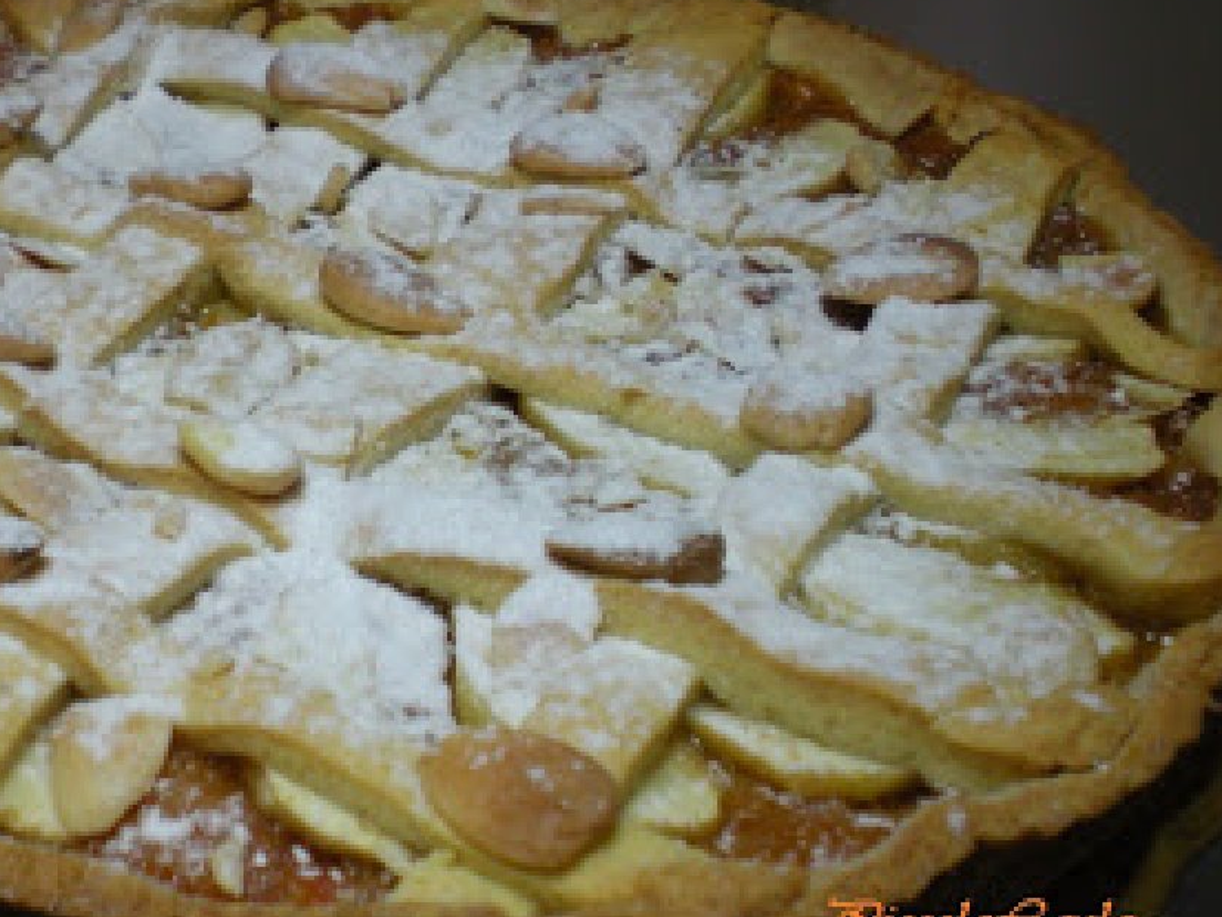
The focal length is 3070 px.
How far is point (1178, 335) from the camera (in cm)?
46.7
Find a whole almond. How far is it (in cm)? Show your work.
Position in the image: (520, 796)
Endpoints: (421, 767), (613, 823)
Size in the image = sqrt((613 - 421)^2 + (823 - 767)^2) = 200 px
Actual size ≈ 2.4 cm
Distance = focal length * actual size / size in the image = 3070 * 2.4 / 200 = 36.8 cm
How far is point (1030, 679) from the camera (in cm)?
39.1
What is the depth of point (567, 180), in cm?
49.8
